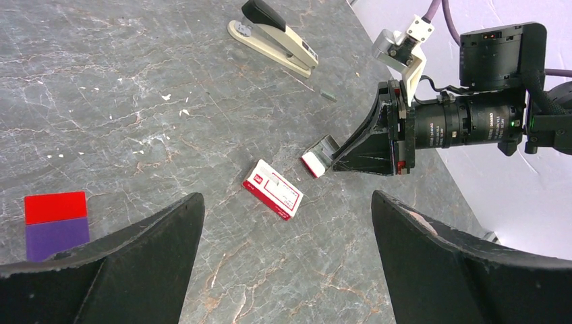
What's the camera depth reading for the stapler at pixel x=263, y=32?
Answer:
440 mm
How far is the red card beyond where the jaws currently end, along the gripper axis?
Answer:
18 mm
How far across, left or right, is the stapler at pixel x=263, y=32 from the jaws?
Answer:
37 mm to the left
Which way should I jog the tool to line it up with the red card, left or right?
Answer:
left
